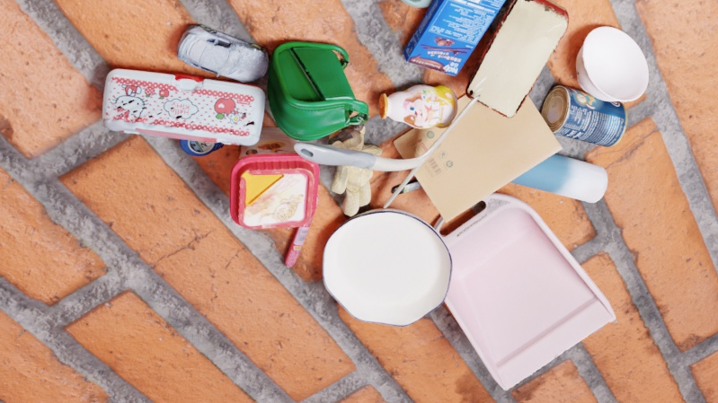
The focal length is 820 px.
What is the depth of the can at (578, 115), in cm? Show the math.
Opposite edges: (542, 104), (624, 129)
Physical span ≈ 13.2 cm
Span in pixels = sqrt((624 - 542)^2 + (129 - 104)^2) = 86 px
Distance from the camera = focal length * physical span / span in pixels = 820 * 13.2 / 86 = 125.9 cm
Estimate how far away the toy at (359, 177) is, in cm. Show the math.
Opposite edges: (355, 126), (355, 214)
Physical span ≈ 13.0 cm
Span in pixels = 214 - 126 = 88 px
Distance from the camera = focal length * physical span / span in pixels = 820 * 13.0 / 88 = 121.1 cm
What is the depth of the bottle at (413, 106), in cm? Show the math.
Opposite edges: (379, 106), (455, 106)
Physical span ≈ 10.9 cm
Span in pixels = 455 - 379 = 76 px
Distance from the camera = focal length * physical span / span in pixels = 820 * 10.9 / 76 = 117.6 cm
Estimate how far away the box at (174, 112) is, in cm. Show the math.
Opposite edges: (103, 97), (264, 115)
Physical span ≈ 21.1 cm
Span in pixels = sqrt((264 - 103)^2 + (115 - 97)^2) = 162 px
Distance from the camera = focal length * physical span / span in pixels = 820 * 21.1 / 162 = 106.8 cm
